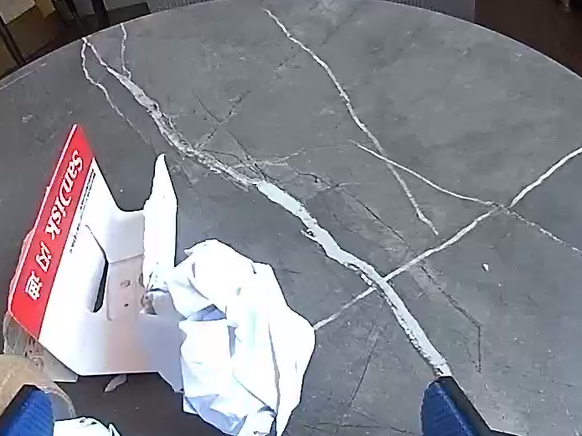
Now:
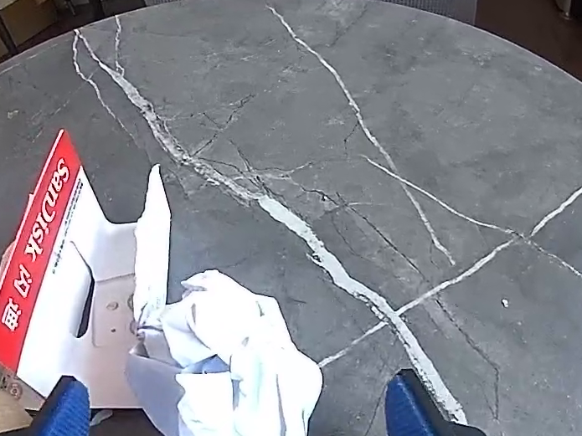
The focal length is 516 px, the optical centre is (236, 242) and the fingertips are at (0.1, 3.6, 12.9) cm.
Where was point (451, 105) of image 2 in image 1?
[433, 92]
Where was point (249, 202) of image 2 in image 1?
[248, 187]
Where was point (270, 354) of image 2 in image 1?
[263, 306]
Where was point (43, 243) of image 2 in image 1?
[61, 224]
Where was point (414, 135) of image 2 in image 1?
[399, 120]
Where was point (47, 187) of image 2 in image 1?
[63, 175]
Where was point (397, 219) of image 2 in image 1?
[384, 196]
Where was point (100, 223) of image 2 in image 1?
[112, 211]
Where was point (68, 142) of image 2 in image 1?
[81, 135]
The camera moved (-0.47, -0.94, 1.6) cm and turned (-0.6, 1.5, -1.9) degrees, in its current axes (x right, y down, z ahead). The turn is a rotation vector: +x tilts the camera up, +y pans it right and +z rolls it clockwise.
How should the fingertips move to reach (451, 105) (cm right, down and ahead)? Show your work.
Match in image 1: (433, 92)
Lens distortion: large, but it mostly cancels out here
Without the rotation = (433, 92) rotated by (0.6, -1.5, 1.9) degrees = (423, 94)
Disparity in x = 423 - 451 = -28 px
Pixels from centre = 423 - 236 = 187 px
Depth = (focal length * move right - pixels from centre * move ahead) / disparity = (516 * (-0.47) - 187 * 1.6) / (-28) = (-242.52 - 299.2) / (-28) = -541.72 / (-28) = 19.3 cm
Right of the camera ≈ 8.9 cm
Down from the camera ≈ -5.7 cm
From the fingertips = (right, down, depth) - fingertips = (8.9, -5.7, 19.3) - (0.1, 3.6, 12.9) = (8.8, -9.3, 6.4) cm
Between the fingers? no
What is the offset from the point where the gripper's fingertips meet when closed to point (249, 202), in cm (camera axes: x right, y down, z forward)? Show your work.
Match in image 1: (248, 187)
Lens distortion: small
Without the rotation = (248, 187) rotated by (0.6, -1.5, 1.9) degrees = (236, 182)
Disparity in y = 182 - 202 = -20 px
Pixels from centre = 182 - 242 = -60 px
Depth = (focal length * move down - pixels from centre * move ahead) / disparity = (516 * (-0.94) - (-60) * 1.6) / (-20) = (-485.04 - (-96)) / (-20) = -389.04 / (-20) = 19.5 cm
Right of the camera = (x - centre x) * depth / focal length = (249 - 236) * 19.5 / 516 = 0.5 cm
Down from the camera = (y - centre y) * depth / focal length = (202 - 242) * 19.5 / 516 = -1.5 cm
From the fingertips = (right, down, depth) - fingertips = (0.5, -1.5, 19.5) - (0.1, 3.6, 12.9) = (0.4, -5.1, 6.6) cm
Between the fingers? no
